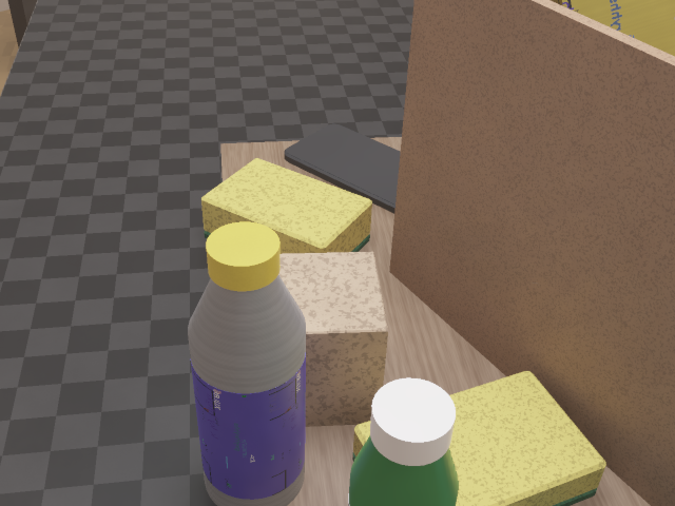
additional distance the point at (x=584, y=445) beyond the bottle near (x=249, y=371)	7.2 centimeters
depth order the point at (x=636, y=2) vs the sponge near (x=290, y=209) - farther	the sponge near (x=290, y=209)
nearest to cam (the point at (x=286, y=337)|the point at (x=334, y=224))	the point at (x=286, y=337)
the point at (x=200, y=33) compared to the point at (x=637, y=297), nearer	the point at (x=637, y=297)
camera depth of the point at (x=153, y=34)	86.4 centimeters
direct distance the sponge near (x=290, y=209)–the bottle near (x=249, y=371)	22.8 centimeters
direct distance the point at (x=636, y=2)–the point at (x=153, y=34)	57.9 centimeters
